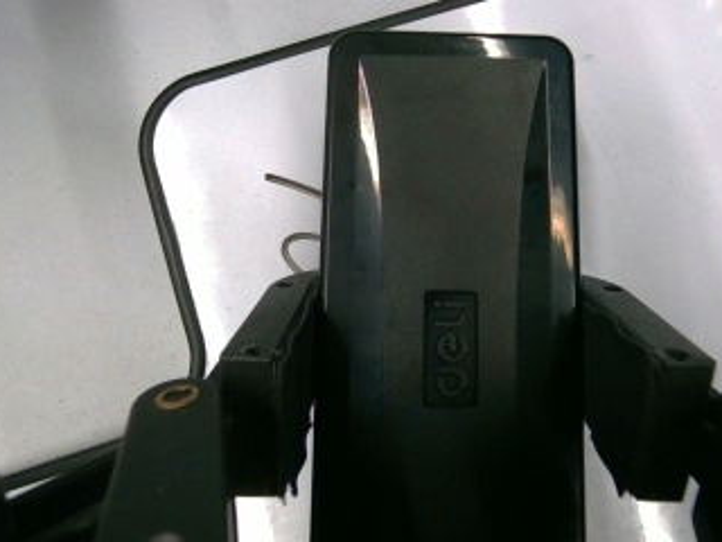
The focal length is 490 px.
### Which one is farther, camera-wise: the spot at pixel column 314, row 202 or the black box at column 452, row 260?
the spot at pixel column 314, row 202

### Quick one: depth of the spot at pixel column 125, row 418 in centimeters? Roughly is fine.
12 cm

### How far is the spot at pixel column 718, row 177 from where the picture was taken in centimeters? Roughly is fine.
12 cm

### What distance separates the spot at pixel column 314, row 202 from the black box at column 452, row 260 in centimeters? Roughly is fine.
5 cm

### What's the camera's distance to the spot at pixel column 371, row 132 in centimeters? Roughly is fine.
8 cm

